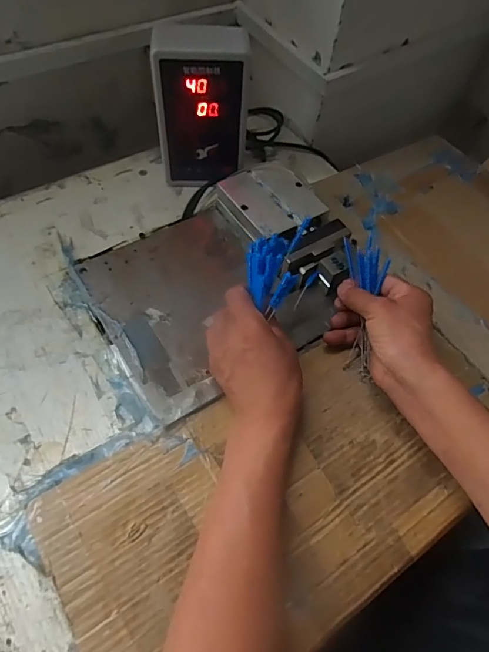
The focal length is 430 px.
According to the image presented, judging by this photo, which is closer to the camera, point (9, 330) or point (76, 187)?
point (9, 330)

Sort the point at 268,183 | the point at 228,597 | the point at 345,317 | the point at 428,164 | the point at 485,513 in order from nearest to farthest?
the point at 228,597 → the point at 485,513 → the point at 345,317 → the point at 268,183 → the point at 428,164

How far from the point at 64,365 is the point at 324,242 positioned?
316 millimetres

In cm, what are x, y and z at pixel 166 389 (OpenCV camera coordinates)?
(-7.8, 6.3, 42.8)

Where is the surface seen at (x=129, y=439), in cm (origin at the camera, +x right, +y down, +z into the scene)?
(-11.0, 10.7, 40.8)

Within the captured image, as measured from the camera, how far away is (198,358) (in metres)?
0.451

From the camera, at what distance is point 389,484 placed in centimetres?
40.5

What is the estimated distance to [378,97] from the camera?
0.670 metres

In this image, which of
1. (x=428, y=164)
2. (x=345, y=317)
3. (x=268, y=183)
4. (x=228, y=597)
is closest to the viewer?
(x=228, y=597)

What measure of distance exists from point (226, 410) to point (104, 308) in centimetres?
17.7

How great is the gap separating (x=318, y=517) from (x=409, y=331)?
184mm

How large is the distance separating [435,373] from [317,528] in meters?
0.170

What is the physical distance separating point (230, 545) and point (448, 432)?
8.03 inches

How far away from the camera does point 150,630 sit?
0.333 m

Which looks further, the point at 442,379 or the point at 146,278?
the point at 146,278

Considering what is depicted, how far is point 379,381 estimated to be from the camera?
1.350 feet

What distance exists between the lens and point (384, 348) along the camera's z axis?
1.298ft

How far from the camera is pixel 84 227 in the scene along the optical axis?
1.815 ft

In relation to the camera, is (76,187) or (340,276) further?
(76,187)

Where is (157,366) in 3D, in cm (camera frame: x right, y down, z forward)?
(-9.0, 4.1, 44.1)

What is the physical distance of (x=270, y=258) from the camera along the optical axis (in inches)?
15.08

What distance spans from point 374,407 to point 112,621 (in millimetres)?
298

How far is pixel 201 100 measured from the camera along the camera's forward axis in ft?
1.644
